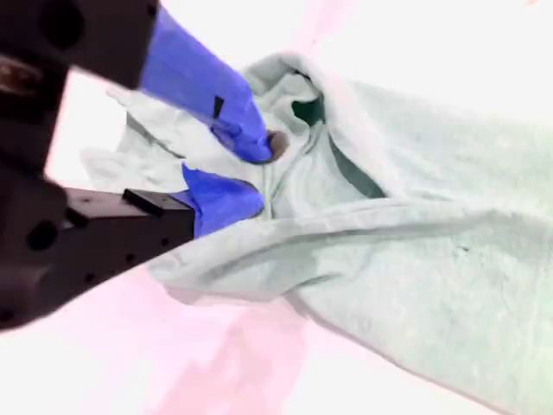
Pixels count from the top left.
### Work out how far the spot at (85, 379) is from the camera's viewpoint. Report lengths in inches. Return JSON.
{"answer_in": 9.5}

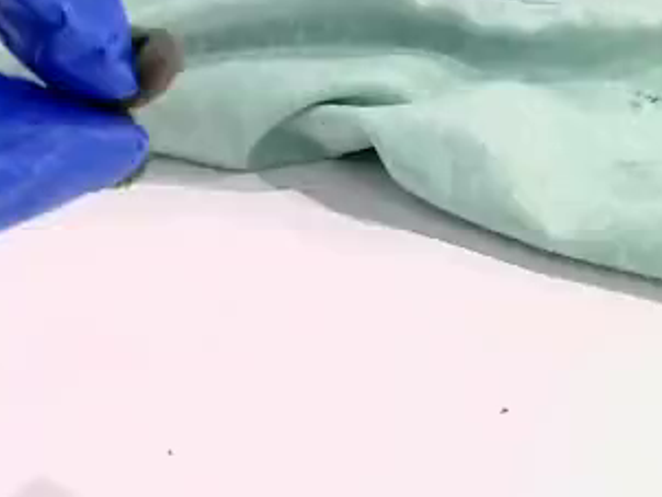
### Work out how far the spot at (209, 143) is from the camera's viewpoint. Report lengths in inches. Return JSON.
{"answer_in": 9.3}

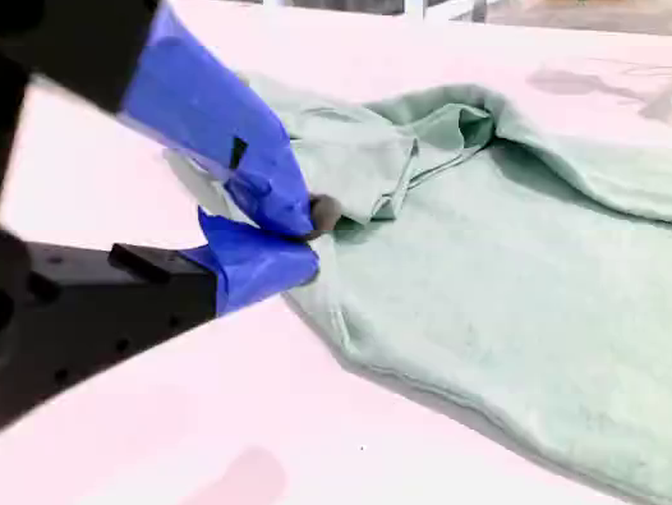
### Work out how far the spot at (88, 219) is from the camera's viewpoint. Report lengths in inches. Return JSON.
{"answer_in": 11.5}

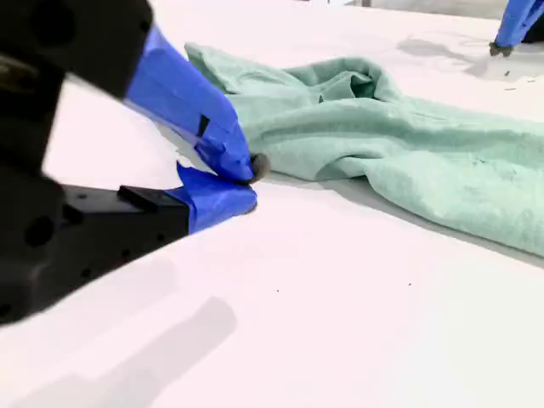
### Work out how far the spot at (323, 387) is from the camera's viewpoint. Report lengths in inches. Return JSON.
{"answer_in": 5.1}

